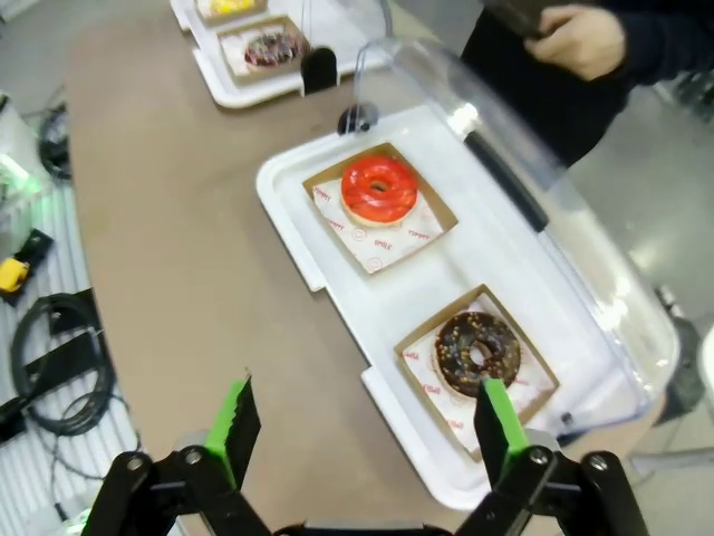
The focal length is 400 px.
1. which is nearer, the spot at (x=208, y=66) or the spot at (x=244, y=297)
the spot at (x=244, y=297)
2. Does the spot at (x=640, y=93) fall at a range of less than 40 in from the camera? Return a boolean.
false
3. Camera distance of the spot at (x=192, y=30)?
23.5 in
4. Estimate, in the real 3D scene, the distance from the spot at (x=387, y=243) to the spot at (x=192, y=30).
21.4 in
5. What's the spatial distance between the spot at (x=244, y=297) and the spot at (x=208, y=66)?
15.2 in
